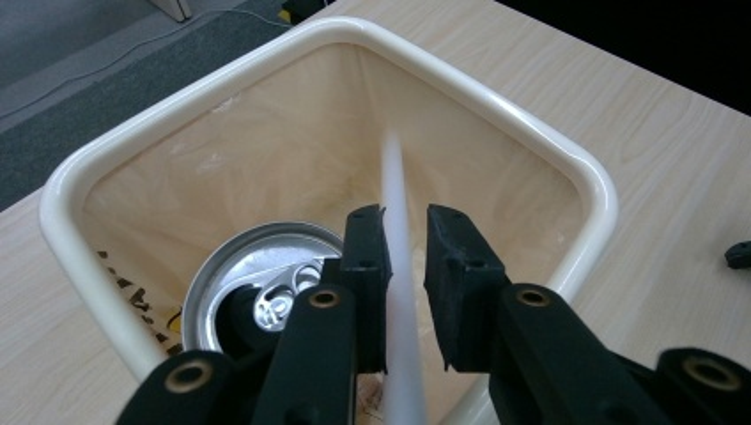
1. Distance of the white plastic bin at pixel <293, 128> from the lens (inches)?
8.0 inches.
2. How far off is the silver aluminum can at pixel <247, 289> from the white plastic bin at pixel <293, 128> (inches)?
4.5 inches.
